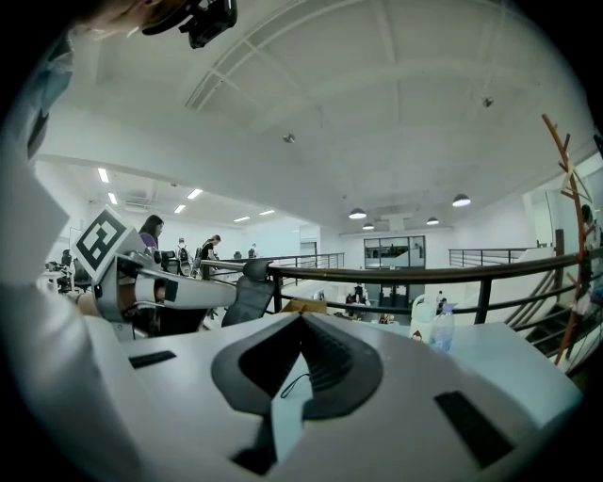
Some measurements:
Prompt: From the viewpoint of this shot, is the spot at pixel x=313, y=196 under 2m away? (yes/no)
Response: no

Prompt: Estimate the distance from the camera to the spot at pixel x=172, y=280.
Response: 0.10m

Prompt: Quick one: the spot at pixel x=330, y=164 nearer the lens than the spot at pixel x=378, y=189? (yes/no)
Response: yes

